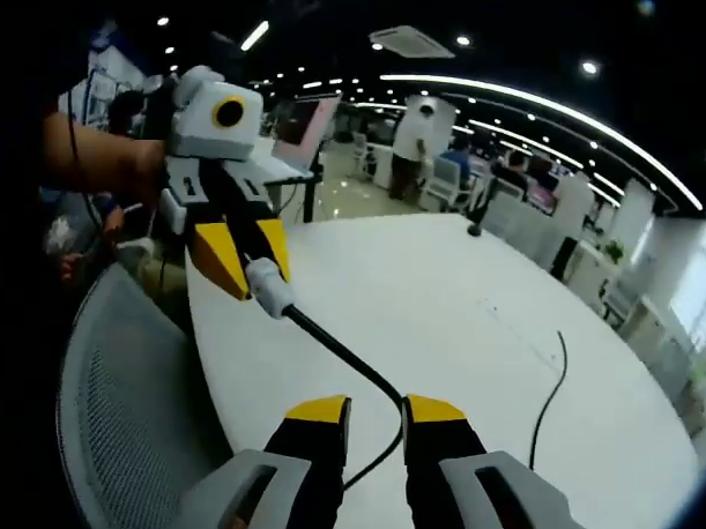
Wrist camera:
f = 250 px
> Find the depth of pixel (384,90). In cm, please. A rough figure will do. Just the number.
510
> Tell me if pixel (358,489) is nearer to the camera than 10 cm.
No
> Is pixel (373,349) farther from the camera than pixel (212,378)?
Yes
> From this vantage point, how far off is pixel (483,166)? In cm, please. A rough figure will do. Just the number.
305
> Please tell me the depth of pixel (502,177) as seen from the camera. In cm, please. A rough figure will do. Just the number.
214
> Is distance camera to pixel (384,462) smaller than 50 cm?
Yes
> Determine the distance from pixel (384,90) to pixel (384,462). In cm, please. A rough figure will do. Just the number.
683
